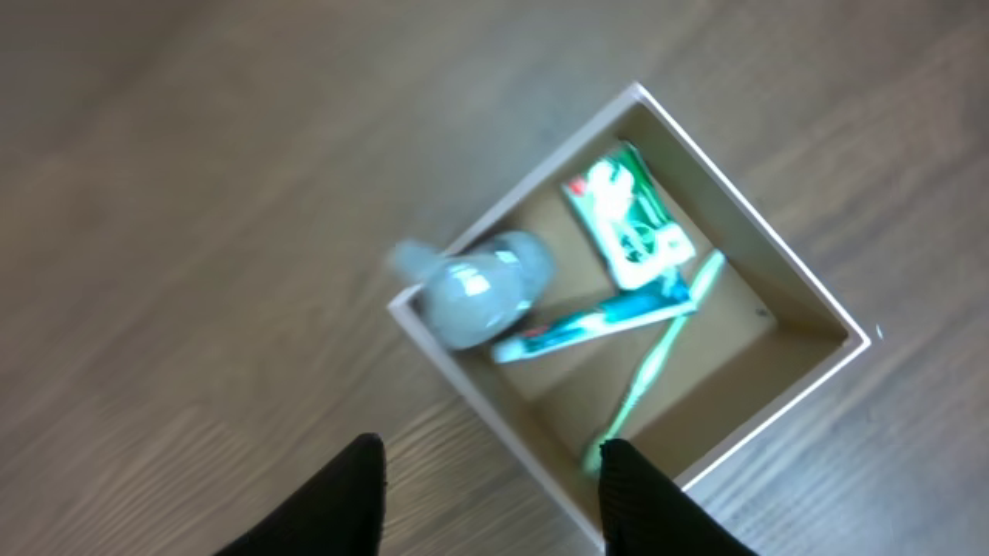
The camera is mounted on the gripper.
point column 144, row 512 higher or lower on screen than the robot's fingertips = lower
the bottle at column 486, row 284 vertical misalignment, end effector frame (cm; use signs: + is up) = -3
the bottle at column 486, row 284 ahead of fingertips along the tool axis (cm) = 13
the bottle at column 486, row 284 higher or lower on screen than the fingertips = higher
